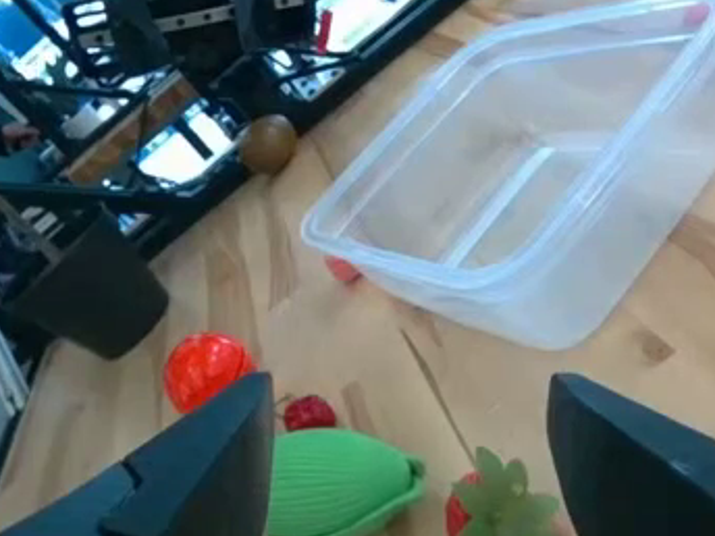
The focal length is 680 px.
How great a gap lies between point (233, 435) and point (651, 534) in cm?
5.0

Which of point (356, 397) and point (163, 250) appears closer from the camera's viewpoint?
point (356, 397)

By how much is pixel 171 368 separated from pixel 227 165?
14.65 inches

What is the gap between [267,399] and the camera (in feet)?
0.319

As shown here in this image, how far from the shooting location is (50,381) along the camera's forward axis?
0.651 meters

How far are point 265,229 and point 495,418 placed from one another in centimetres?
36.0

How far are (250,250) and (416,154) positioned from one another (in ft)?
0.748

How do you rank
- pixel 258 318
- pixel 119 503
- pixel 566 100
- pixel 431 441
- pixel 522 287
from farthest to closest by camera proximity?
pixel 258 318, pixel 566 100, pixel 431 441, pixel 522 287, pixel 119 503

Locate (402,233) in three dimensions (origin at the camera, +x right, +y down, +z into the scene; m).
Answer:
(0.026, -0.020, 0.396)

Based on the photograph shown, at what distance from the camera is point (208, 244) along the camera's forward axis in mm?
656

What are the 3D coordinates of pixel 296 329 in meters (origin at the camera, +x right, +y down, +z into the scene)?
(-0.039, 0.039, 0.429)

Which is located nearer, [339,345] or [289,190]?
[339,345]

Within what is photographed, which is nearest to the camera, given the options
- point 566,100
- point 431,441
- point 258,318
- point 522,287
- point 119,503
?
point 119,503

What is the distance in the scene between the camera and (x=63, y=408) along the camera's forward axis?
1.907 ft

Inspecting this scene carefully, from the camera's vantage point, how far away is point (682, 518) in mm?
70

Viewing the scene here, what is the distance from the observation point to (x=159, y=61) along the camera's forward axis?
504mm

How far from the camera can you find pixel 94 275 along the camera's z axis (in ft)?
1.767

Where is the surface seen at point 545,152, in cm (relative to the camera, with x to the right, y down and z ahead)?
(11.0, -6.7, 39.5)

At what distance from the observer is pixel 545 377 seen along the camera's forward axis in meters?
0.270

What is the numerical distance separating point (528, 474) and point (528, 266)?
0.253 ft

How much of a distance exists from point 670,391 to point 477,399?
0.081 meters

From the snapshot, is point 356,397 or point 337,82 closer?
point 356,397

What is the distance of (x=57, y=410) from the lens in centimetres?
58.8
